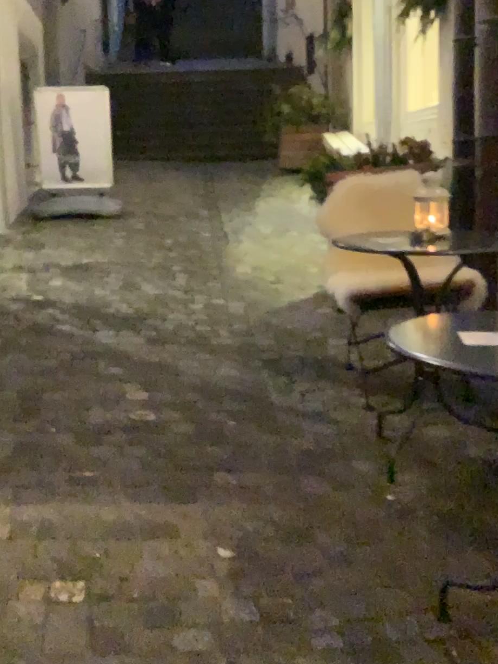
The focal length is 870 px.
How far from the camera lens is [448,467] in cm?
289

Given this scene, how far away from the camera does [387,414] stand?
331 cm

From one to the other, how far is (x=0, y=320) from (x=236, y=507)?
222 centimetres

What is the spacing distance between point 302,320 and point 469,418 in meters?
1.48

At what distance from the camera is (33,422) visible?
3.21 m

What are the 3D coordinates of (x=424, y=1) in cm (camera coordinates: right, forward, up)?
(97, 474, 182)

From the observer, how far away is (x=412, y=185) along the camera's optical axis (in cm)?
353

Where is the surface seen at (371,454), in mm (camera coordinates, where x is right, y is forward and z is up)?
(413, 3024, -413)

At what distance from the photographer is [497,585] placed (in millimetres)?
2253

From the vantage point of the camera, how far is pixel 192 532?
8.30 feet

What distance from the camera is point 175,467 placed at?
9.58 ft

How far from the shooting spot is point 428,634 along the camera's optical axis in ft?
6.87

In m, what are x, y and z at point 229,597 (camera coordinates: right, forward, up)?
(-0.05, 2.24, -0.66)

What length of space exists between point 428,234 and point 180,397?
118 centimetres

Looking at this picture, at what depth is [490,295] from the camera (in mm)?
2820

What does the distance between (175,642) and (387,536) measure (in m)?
0.73
